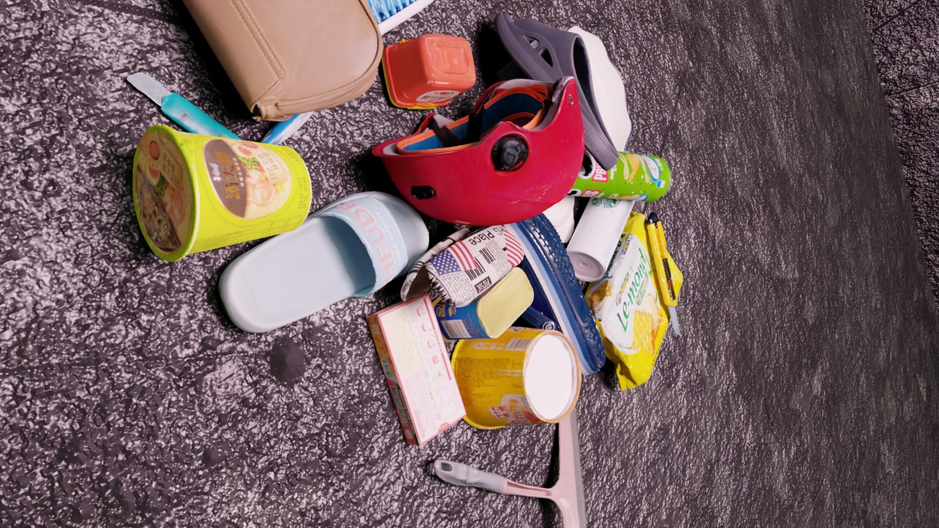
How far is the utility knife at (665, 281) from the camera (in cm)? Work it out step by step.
Edges: (651, 212), (680, 333)
Real span across the view ~ 19.2 cm
Span in pixels = sqrt((680 - 651)**2 + (333 - 212)**2) = 124 px
Focal length ~ 670 px
Depth = focal length * real span / span in pixels = 670 * 19.2 / 124 = 103.7 cm
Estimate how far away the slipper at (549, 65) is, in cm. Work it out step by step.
Edges: (497, 14), (617, 160)
Real span across the view ~ 24.2 cm
Span in pixels = sqrt((617 - 497)**2 + (160 - 14)**2) = 189 px
Depth = focal length * real span / span in pixels = 670 * 24.2 / 189 = 85.8 cm
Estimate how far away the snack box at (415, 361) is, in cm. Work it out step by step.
Edges: (395, 304), (436, 436)
Real span across the view ~ 15.8 cm
Span in pixels = sqrt((436 - 395)**2 + (436 - 304)**2) = 138 px
Depth = focal length * real span / span in pixels = 670 * 15.8 / 138 = 76.7 cm
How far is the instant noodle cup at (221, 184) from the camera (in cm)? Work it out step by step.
Edges: (131, 192), (311, 192)
Real span across the view ~ 15.8 cm
Span in pixels = 311 - 131 = 180 px
Depth = focal length * real span / span in pixels = 670 * 15.8 / 180 = 58.8 cm
